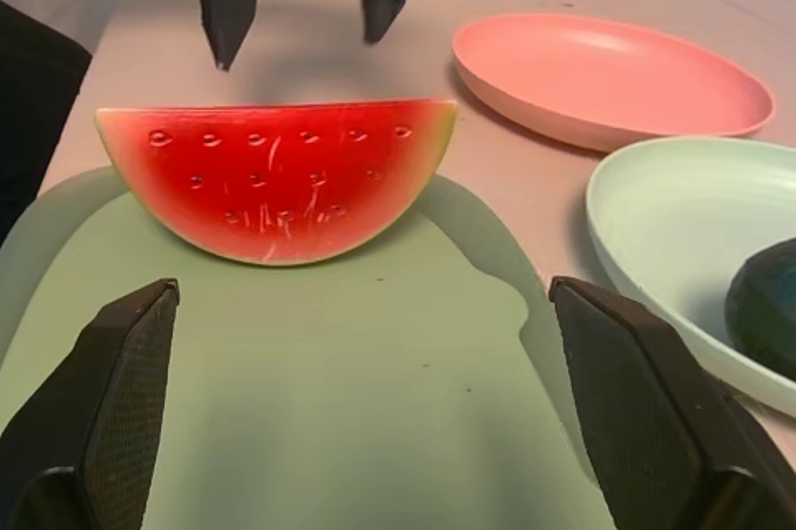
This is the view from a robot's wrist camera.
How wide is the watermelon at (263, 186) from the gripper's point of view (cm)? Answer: 6.2 cm
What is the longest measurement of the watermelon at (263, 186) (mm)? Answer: 117 mm
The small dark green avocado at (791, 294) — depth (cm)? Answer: 20.0 cm
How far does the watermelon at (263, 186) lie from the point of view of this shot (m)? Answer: 0.259 m
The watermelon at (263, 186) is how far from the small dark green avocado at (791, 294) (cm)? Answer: 18.2 cm
